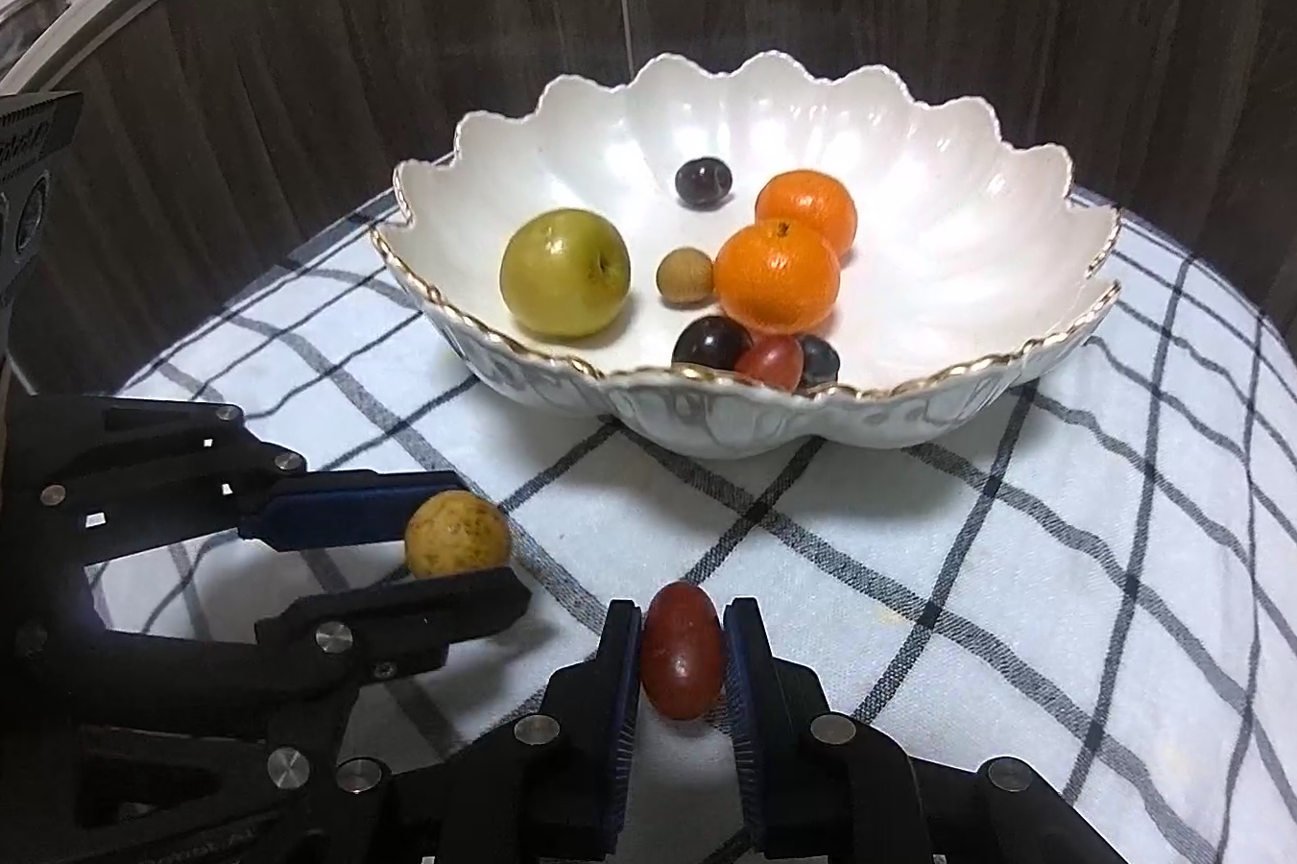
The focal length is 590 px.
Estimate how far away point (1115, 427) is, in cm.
18.1
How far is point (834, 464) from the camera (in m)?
0.18
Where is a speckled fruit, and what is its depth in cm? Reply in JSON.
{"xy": [457, 534], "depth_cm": 12.4}
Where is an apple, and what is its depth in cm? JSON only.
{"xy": [564, 273], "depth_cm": 19.0}
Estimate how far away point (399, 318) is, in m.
0.25
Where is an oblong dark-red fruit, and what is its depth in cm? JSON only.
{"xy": [681, 664], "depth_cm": 10.9}
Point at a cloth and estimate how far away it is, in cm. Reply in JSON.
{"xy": [1104, 563], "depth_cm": 14.8}
